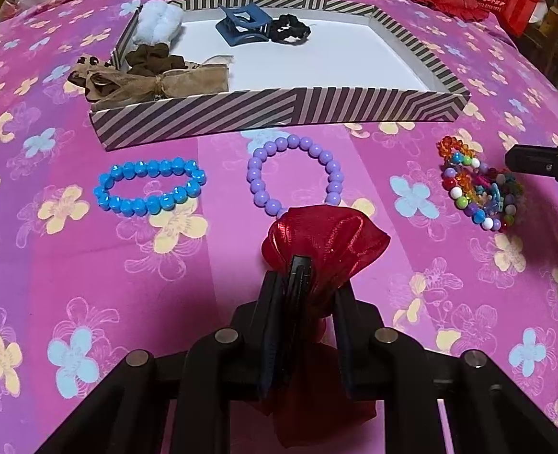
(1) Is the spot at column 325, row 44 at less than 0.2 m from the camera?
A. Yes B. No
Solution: B
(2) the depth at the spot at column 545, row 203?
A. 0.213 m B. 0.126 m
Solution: A
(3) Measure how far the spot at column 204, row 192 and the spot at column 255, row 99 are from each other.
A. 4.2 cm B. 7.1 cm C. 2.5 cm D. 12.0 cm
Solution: B
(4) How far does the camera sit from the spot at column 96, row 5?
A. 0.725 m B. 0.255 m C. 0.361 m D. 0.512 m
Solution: C
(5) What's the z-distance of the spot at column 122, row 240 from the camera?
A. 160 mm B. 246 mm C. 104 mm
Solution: A
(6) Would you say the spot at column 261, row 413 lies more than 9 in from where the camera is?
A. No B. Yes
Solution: A
